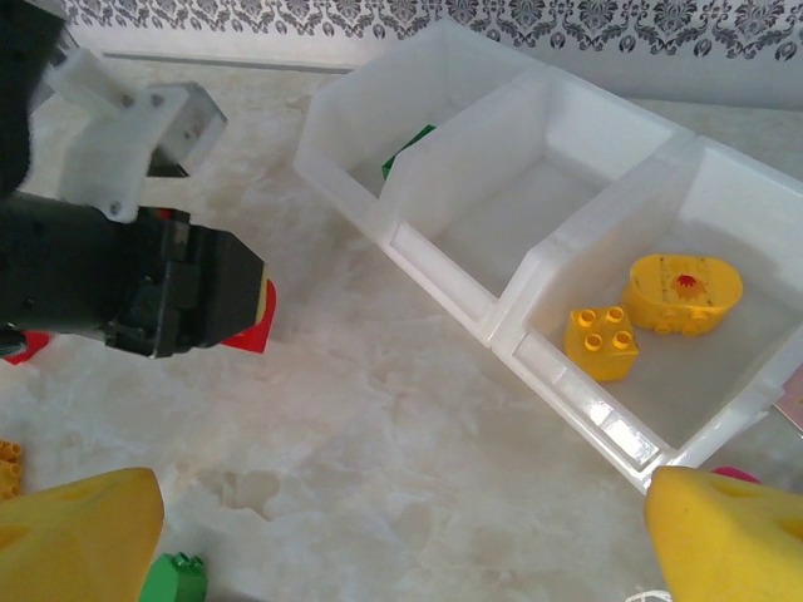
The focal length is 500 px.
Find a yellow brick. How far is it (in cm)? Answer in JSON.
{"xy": [597, 339], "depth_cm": 28.0}
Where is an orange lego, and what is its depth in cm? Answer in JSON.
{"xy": [675, 294], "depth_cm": 29.8}
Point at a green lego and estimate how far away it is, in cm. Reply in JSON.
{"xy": [177, 577], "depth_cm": 25.8}
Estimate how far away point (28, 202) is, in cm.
18.4
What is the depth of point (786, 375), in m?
0.22
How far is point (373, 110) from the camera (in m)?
0.43
